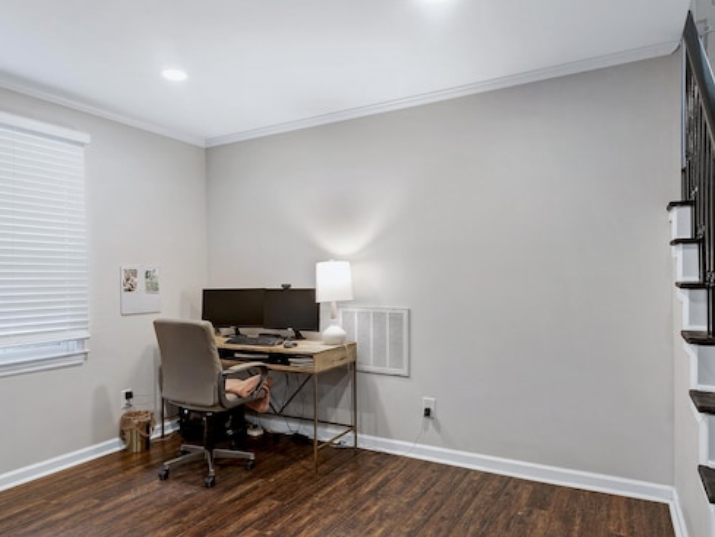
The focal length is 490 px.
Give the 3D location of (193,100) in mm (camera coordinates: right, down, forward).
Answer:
(-1189, -1215, 3527)

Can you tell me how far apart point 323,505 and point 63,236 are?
253 cm

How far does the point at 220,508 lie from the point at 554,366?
2.20 metres

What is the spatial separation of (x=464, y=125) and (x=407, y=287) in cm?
120

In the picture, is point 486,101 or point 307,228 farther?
point 307,228

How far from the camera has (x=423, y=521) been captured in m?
2.64

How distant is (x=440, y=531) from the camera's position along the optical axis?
8.30ft

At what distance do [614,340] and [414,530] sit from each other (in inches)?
63.4

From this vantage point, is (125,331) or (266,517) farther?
(125,331)

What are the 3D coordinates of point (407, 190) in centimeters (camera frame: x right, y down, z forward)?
(36, -57, 364)

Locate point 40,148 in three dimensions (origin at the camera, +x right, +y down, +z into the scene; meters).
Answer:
(-2.16, -0.82, 3.26)

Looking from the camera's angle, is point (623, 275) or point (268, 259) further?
point (268, 259)

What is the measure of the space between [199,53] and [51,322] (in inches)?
81.2

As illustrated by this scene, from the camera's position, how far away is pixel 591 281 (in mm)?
3069

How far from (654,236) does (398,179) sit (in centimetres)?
166

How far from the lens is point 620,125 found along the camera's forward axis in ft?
9.86

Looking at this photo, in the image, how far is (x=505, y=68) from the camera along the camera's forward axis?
312 cm

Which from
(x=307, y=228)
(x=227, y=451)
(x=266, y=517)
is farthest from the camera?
(x=307, y=228)

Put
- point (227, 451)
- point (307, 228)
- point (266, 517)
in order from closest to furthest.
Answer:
point (266, 517) → point (227, 451) → point (307, 228)

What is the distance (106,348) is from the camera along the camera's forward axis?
3.62 meters

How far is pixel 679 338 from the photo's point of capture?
2632 millimetres

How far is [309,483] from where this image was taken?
3.08 meters

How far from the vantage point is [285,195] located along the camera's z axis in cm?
418
